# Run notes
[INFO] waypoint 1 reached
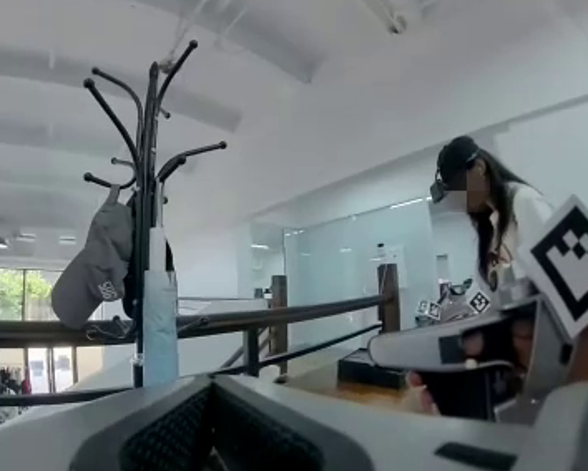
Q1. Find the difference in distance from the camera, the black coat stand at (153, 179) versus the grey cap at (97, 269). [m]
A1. about 0.14 metres

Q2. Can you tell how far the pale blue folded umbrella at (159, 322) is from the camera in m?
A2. about 0.38 metres

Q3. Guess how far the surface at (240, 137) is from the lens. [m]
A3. about 3.77 metres

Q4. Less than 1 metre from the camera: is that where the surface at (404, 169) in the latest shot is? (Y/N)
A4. N

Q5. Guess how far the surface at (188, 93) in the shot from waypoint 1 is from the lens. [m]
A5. about 3.02 metres

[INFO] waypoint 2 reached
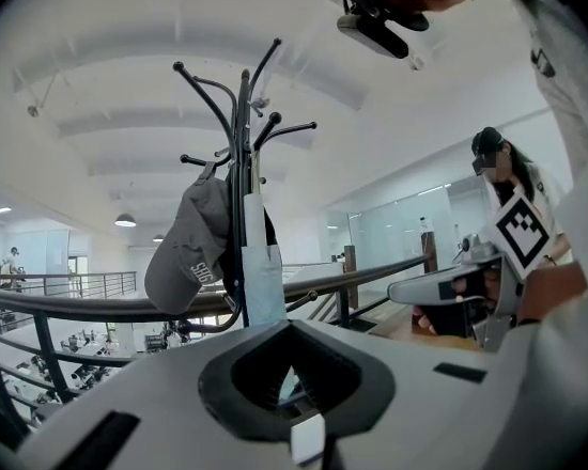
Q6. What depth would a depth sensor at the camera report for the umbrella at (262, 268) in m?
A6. about 0.22 metres

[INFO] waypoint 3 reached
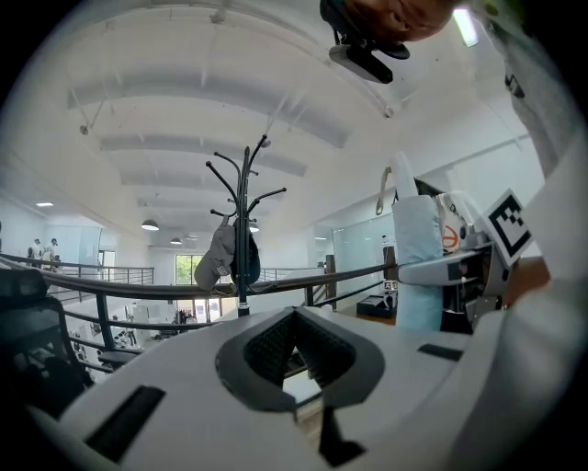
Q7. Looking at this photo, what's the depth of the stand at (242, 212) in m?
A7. about 0.57 metres

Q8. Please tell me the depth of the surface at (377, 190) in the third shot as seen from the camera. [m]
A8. about 2.06 metres

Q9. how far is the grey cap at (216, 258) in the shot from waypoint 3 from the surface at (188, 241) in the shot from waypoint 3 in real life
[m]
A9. about 6.56 metres

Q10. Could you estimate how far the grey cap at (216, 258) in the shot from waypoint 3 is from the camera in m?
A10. about 0.46 metres

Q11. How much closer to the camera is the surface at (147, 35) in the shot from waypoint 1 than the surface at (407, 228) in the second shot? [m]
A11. 1.27 metres

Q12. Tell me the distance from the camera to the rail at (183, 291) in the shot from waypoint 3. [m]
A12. about 0.62 metres

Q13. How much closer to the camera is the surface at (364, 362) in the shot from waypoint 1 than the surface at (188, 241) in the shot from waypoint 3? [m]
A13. 4.36 metres

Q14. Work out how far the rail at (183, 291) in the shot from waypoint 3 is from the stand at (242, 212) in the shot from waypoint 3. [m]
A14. about 0.56 metres

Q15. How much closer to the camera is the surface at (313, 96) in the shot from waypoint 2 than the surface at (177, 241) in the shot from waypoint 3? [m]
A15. 2.87 metres

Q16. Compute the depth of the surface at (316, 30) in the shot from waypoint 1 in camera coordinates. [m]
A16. about 2.40 metres

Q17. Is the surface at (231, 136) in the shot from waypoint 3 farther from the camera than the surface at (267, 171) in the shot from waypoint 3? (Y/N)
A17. N

